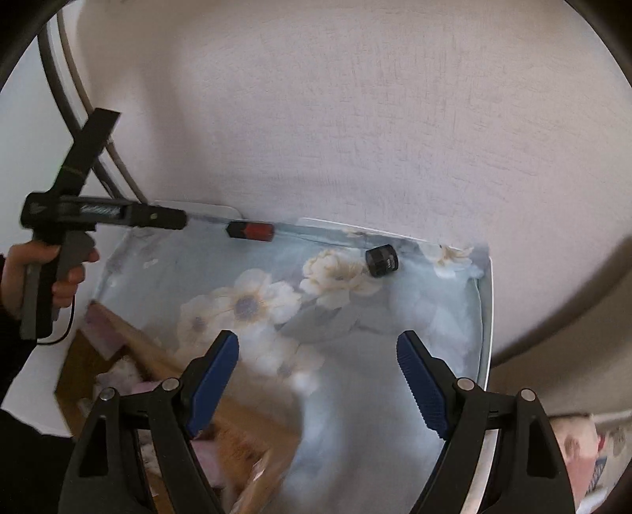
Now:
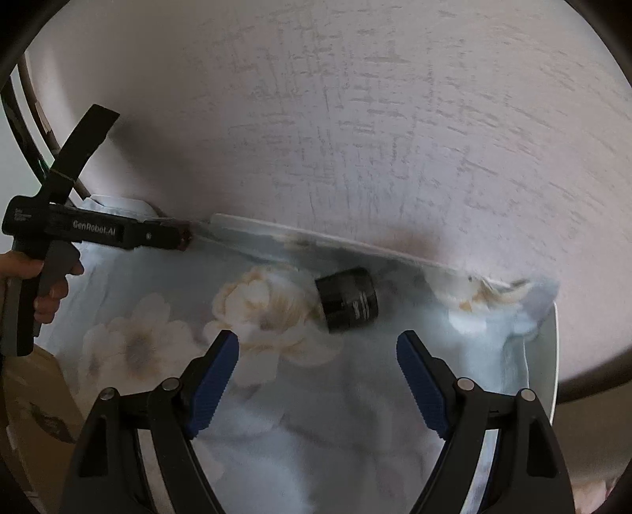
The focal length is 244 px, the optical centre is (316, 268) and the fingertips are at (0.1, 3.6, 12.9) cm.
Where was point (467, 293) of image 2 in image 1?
[440, 254]
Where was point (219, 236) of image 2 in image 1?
[301, 231]
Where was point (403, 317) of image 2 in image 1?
[410, 269]
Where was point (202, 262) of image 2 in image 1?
[288, 247]
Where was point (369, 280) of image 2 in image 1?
[393, 250]
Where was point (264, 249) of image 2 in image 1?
[334, 238]
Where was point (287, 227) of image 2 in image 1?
[347, 225]
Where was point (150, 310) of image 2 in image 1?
[252, 279]
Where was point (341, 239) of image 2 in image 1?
[379, 230]
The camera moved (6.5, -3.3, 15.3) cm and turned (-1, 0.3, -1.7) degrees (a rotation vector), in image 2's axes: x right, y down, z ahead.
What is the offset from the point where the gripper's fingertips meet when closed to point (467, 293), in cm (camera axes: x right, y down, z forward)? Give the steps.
Match in image 1: (440, 254)
Lens distortion: too large to triangulate
Depth ≈ 13.4 cm
Right of the camera ≈ 9.7 cm
Down from the camera ≈ 1.6 cm
From the fingertips = (right, down, depth) − fingertips = (9.7, 1.6, 13.4) − (0.1, 3.6, 12.9) = (9.6, -2.0, 0.5) cm
Would closing now pinch that exact spot? no
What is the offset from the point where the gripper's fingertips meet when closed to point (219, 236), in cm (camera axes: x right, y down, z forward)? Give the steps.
Match in image 1: (301, 231)
Lens distortion: small
Without the rotation = (301, 231) rotated by (1, -0.3, 1.7) degrees = (301, 226)
Shift in x = 301 − 219 = 82 px
Pixels from centre = 301 − 316 = -15 px
Depth = (focal length × move right − pixels from centre × move ahead) / shift = (244 × 6.5 − (-15) × 15.3) / 82 = (1586 − (-229.5)) / 82 = 1815.5 / 82 = 22.1 cm
Right of the camera ≈ -9.4 cm
Down from the camera ≈ -3.1 cm
From the fingertips = (right, down, depth) − fingertips = (-9.4, -3.1, 22.1) − (0.1, 3.6, 12.9) = (-9.5, -6.7, 9.2) cm
Would closing now pinch that exact spot? no
